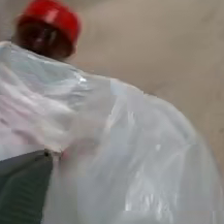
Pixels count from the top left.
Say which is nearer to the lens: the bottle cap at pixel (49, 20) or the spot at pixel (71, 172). The spot at pixel (71, 172)
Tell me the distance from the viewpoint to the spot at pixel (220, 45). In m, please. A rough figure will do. 0.19 metres
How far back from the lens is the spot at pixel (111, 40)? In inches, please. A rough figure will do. 8 inches
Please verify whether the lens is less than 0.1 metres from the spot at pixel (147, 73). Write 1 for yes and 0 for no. 0
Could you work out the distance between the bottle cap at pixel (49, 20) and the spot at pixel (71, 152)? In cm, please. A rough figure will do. 8 centimetres
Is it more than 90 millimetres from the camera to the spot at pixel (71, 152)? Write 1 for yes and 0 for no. 1
